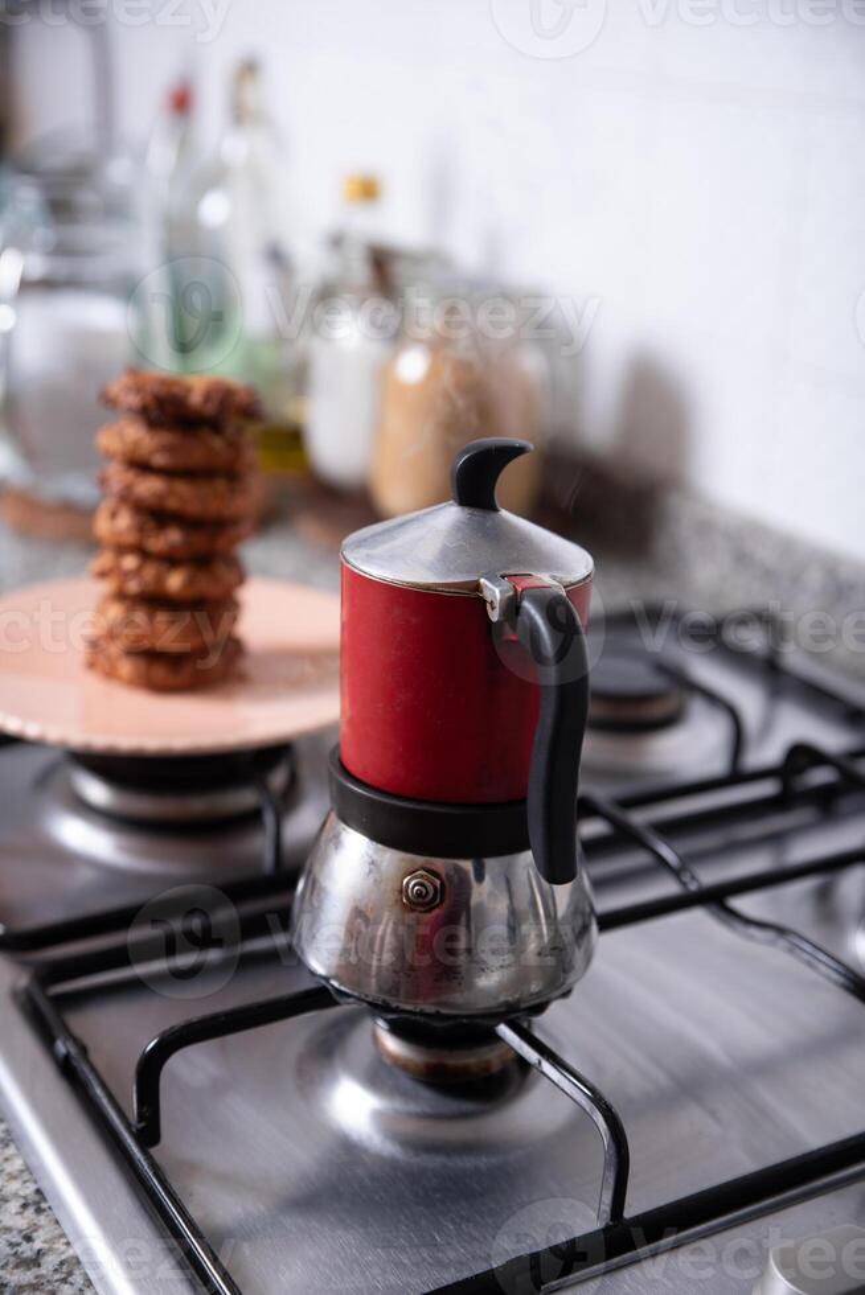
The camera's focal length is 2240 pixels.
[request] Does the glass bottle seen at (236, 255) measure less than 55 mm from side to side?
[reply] no
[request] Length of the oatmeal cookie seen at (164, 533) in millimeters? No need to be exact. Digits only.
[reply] 67
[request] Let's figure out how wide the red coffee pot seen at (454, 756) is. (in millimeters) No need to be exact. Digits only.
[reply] 82
